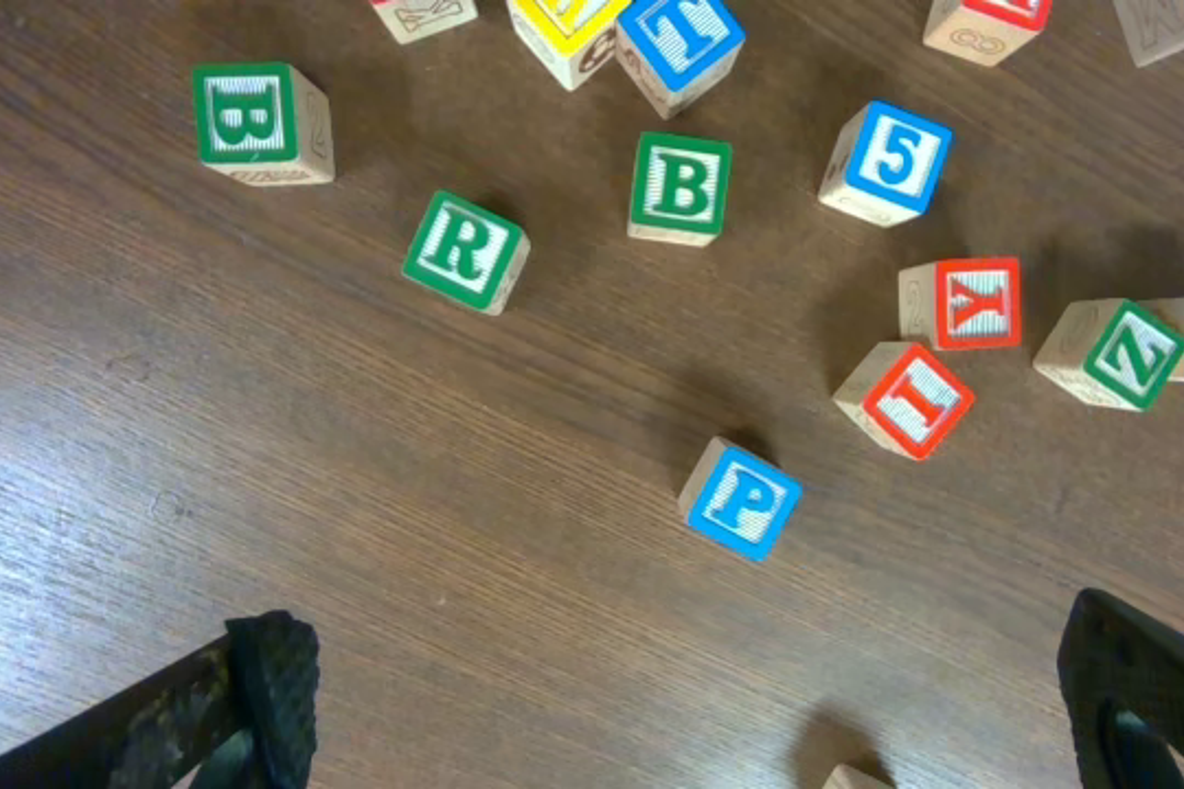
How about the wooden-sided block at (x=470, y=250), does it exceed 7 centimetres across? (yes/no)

No

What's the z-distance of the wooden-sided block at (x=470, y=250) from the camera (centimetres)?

Approx. 23 centimetres

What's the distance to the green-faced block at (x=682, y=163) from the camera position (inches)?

Approx. 9 inches

